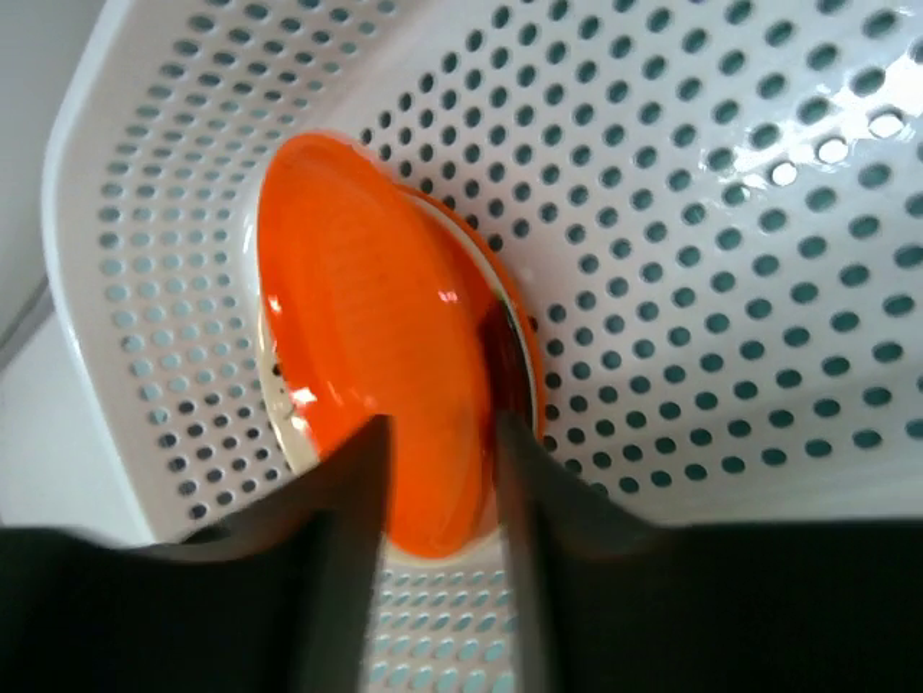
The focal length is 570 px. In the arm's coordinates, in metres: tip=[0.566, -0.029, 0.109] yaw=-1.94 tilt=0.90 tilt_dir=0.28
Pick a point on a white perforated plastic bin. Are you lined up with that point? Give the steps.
White perforated plastic bin: pixel (690, 176)
Spot straight below the gripper: (485, 407)
Error right in the picture ≈ 0.039 m
Error up in the picture ≈ 0.065 m
Picture right, in the arm's axes = (cos(yaw), sin(yaw)) = (cos(-1.94), sin(-1.94)) = (-0.361, -0.933)
Picture up, in the arm's axes = (-sin(yaw), cos(yaw)) = (0.933, -0.361)
Move = error right × picture right + error up × picture up = 0.039 × (-0.361, -0.933) + 0.065 × (0.933, -0.361) = (0.047, -0.060) m
New position = tip + move = (0.566, -0.029) + (0.047, -0.060) = (0.613, -0.089) m
Length of the move = √(0.047² + (-0.060)²) = 0.076 m
Lined up (within 0.02 m)? 0.076 ≥ 0.02, so no
